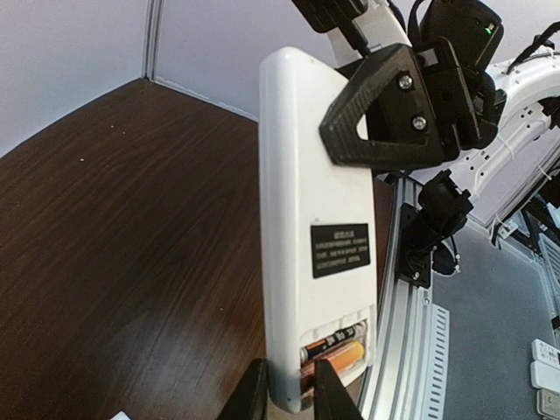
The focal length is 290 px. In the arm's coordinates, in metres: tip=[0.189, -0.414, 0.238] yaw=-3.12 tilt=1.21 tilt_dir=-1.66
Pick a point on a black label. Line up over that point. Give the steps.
Black label: at (341, 245)
Where the gripper would land: (290, 371)
Offset right in the image ≈ 0.009 m
Offset up in the image ≈ 0.036 m
Image right, in the arm's axes = (cos(yaw), sin(yaw)) = (cos(-3.12), sin(-3.12)) = (-1.000, -0.022)
Image up, in the arm's axes = (-sin(yaw), cos(yaw)) = (0.022, -1.000)
Move = offset right × image right + offset up × image up = 0.009 × (-1.000, -0.022) + 0.036 × (0.022, -1.000) = (-0.008, -0.036) m
Goal = tip + move = (0.189, -0.414) + (-0.008, -0.036) = (0.181, -0.450) m
Length of the move = √((-0.008)² + (-0.036)²) = 0.037 m
Lined up before moving (within 0.02 m)? 0.037 ≥ 0.02, so no
